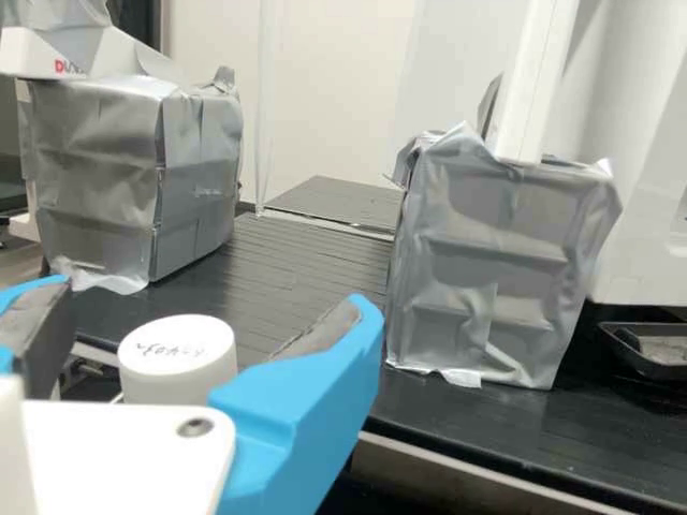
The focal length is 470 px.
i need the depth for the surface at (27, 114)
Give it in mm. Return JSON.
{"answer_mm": 286}
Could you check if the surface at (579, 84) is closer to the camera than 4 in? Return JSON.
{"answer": false}
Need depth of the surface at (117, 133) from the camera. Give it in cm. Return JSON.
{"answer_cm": 26.0}
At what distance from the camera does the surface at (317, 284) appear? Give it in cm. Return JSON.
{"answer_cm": 32.6}
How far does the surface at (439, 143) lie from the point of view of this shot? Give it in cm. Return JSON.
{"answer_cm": 20.4}
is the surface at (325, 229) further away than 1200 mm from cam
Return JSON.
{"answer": false}
